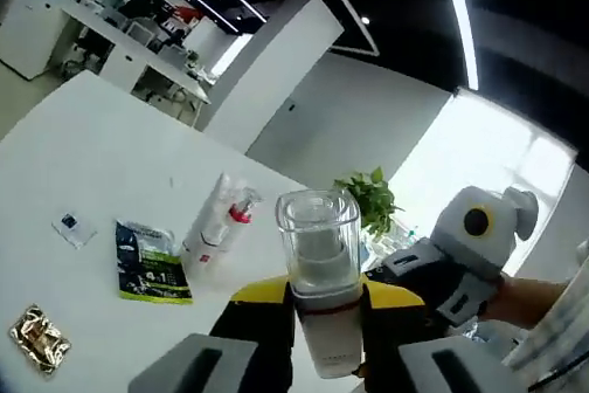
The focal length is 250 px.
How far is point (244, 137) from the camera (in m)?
2.99
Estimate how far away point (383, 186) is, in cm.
128.4
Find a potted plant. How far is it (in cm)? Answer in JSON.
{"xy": [368, 188], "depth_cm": 122.2}
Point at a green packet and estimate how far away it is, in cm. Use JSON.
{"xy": [151, 274], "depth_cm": 26.9}
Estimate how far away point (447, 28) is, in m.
2.13
